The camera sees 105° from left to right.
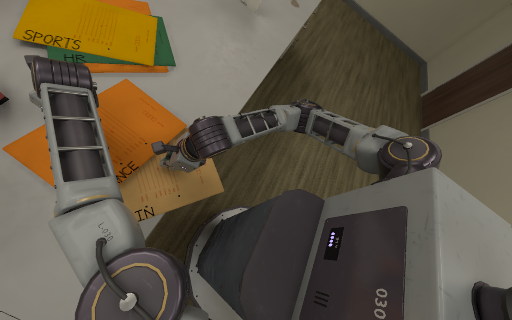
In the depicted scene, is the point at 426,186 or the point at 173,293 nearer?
the point at 173,293

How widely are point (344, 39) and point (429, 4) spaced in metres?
1.503

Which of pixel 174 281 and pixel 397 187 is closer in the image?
pixel 174 281

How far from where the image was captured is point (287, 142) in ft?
5.903

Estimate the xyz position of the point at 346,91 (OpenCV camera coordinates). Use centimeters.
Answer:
(113.1, -85.6, 246.4)

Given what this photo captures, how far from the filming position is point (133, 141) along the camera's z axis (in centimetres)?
58.0

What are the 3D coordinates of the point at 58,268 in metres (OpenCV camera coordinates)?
(-0.436, 0.240, 0.436)

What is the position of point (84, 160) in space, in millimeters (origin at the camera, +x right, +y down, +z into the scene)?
(-250, 1, 287)

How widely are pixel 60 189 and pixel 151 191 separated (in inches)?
12.45

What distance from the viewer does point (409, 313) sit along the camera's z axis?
22.9 cm

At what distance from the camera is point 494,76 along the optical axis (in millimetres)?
2327

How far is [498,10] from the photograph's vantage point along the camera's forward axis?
2.821m

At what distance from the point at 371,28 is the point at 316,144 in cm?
303.6

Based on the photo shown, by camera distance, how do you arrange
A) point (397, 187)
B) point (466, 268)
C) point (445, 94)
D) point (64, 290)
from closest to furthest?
point (466, 268) → point (397, 187) → point (64, 290) → point (445, 94)

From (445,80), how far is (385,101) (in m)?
1.124

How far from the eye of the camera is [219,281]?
1.751ft

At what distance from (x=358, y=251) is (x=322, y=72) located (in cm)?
250.2

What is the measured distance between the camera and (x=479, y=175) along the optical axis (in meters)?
1.880

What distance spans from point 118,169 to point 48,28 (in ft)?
1.645

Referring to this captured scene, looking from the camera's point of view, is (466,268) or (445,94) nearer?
(466,268)

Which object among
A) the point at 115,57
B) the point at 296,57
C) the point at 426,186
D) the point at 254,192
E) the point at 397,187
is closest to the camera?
the point at 426,186

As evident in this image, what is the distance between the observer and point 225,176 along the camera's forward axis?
145.6 centimetres

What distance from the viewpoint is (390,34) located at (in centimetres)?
352.6
